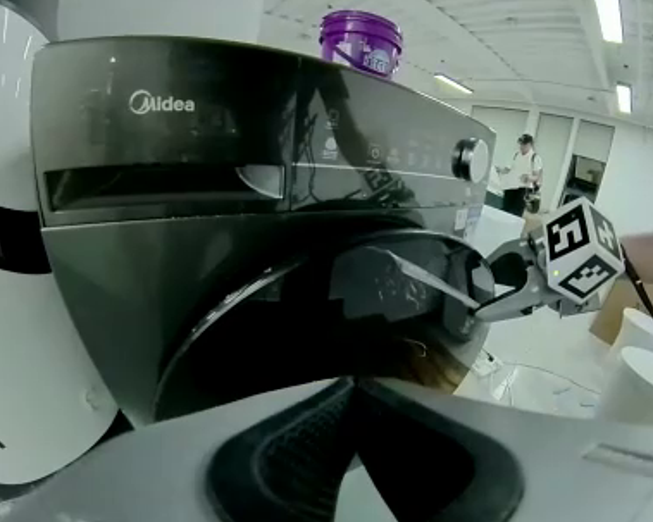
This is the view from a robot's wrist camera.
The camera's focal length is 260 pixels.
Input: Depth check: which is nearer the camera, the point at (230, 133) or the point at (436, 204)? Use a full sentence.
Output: Between the point at (230, 133) and the point at (436, 204), the one closer to the camera is the point at (230, 133).
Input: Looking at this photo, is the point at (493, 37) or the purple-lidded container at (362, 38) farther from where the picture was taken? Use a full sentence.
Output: Between the point at (493, 37) and the purple-lidded container at (362, 38), the greater distance from the camera belongs to the point at (493, 37).
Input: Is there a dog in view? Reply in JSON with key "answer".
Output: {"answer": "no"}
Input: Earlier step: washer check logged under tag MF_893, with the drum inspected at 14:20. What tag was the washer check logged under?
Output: MF_893
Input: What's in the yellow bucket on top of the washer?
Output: The bucket is purple, not yellow; its contents can't be seen.
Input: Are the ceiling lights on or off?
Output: On
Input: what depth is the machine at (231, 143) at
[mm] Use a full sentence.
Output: From the look of it, the machine at (231, 143) is 178 mm from the camera.
